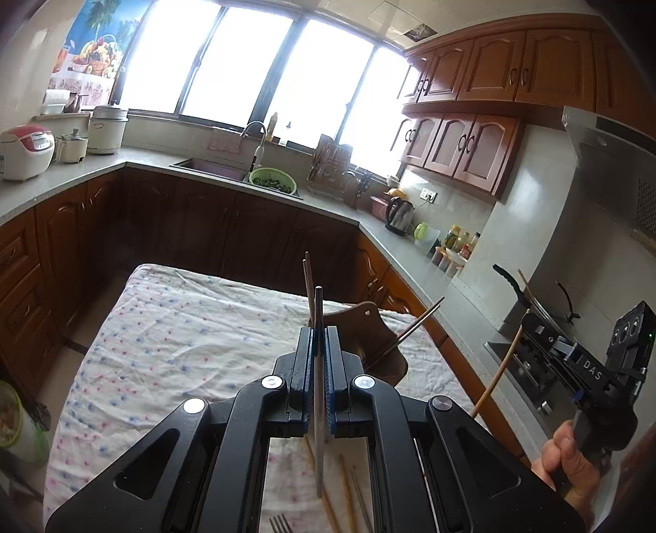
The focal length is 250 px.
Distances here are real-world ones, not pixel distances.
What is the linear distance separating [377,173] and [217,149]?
1339 millimetres

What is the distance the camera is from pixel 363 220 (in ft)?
4.948

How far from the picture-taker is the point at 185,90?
143.4cm

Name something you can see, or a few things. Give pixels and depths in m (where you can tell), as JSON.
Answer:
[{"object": "pan", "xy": [510, 279], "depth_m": 0.659}, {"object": "wooden utensil holder", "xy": [369, 324], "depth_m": 0.351}, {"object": "dark chopstick", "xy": [318, 312]}, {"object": "green colander", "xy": [273, 183]}, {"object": "fork", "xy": [281, 525]}, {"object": "white dotted cloth", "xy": [172, 345], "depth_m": 0.358}]

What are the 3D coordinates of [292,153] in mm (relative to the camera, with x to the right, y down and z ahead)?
(-169, -838, 1694)

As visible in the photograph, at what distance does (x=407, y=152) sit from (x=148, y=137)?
1.932 metres

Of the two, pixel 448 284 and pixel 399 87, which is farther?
pixel 399 87

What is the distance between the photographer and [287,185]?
61.26 inches

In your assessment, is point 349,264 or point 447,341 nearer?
point 447,341

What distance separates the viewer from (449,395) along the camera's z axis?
47.3cm

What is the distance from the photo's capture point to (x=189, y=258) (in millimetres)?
1377

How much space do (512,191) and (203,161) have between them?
183.3 cm

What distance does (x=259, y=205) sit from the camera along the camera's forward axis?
1307 millimetres

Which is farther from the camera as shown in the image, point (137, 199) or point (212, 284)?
point (137, 199)

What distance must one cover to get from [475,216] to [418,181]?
748 millimetres

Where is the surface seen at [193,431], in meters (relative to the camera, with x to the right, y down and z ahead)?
(-0.035, 0.047, 0.055)

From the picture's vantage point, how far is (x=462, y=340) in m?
0.628

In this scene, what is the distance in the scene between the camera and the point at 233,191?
1240 millimetres
